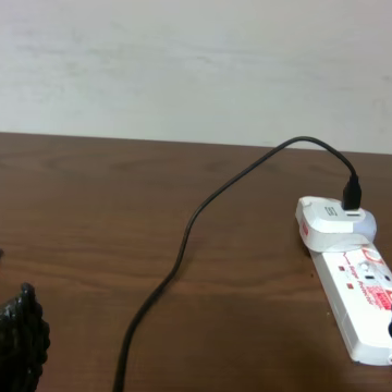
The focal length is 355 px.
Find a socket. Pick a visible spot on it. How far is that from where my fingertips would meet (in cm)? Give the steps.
Where the fingertips would meet: at (210, 324), depth: about 9.5 cm
Socket: at (350, 277), depth: about 32.0 cm
Ahead = object depth - fingertip depth = 32.0 - 9.5 = 22.5 cm
Right of the fingertips: about 12.7 cm
Down from the fingertips: about 4.0 cm
Straight-line distance = sqrt(ahead^2 + right^2 + down^2) = sqrt(22.5^2 + 12.7^2 + 4.0^2) = 26.1 cm
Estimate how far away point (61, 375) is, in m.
0.252
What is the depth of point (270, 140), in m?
0.623
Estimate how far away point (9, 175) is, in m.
0.493
